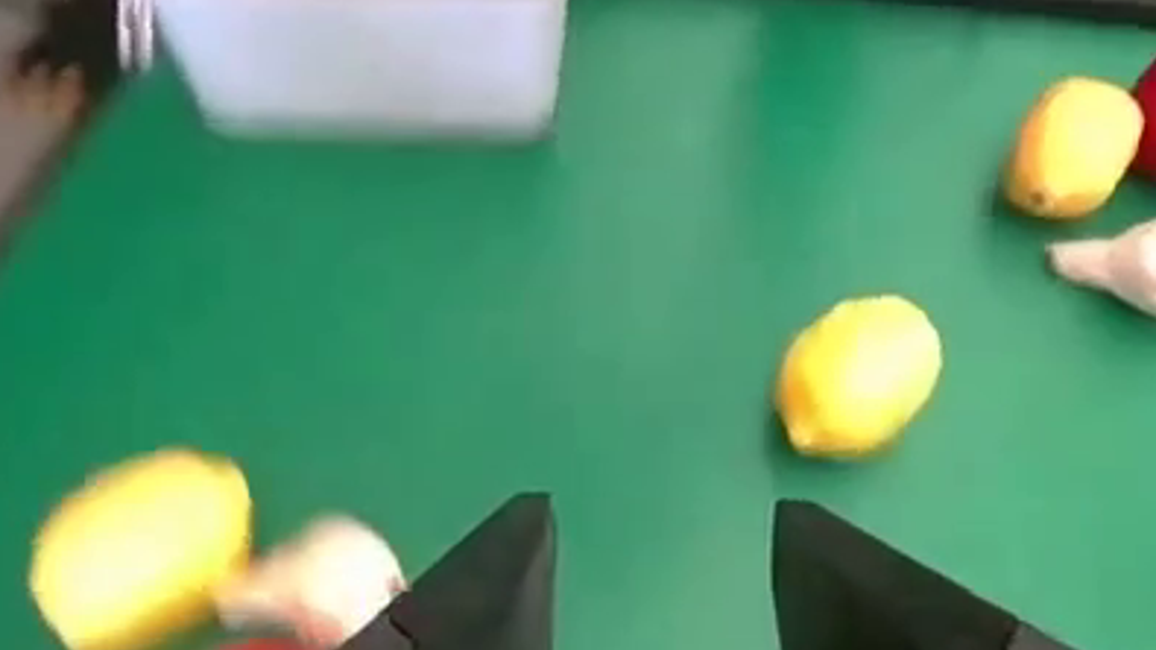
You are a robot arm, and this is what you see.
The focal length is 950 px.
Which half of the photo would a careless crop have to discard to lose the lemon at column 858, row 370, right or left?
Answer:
Right
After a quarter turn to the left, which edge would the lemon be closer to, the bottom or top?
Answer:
Top
